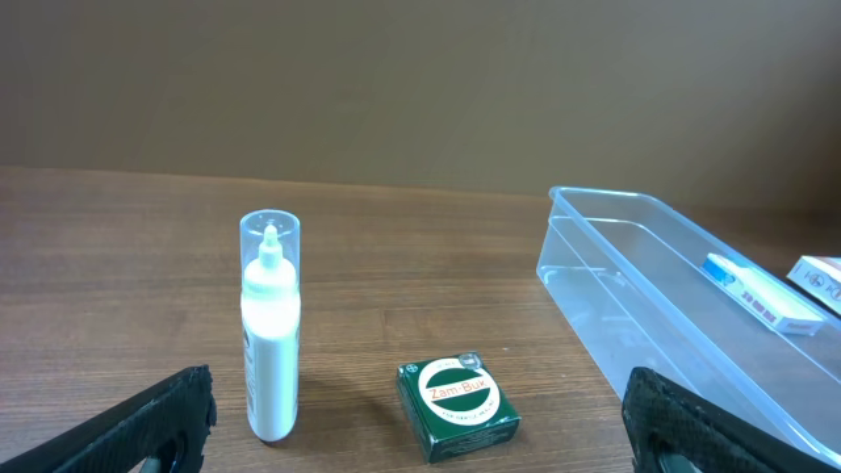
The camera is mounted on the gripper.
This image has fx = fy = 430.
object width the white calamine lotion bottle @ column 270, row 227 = 2.7 centimetres
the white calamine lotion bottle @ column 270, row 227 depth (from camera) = 21.1 centimetres
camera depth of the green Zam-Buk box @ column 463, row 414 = 27.1 centimetres
